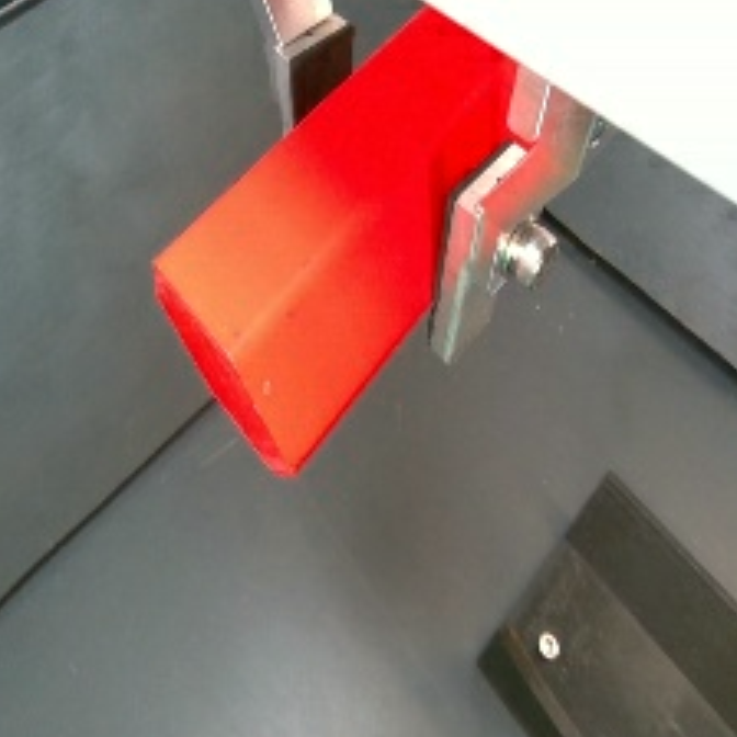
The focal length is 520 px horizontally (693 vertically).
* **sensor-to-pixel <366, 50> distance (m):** 0.378
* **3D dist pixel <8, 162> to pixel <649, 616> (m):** 0.410
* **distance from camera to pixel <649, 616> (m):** 0.286
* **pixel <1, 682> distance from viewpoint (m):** 0.297
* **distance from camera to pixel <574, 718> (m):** 0.274
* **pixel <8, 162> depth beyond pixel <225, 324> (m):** 0.186
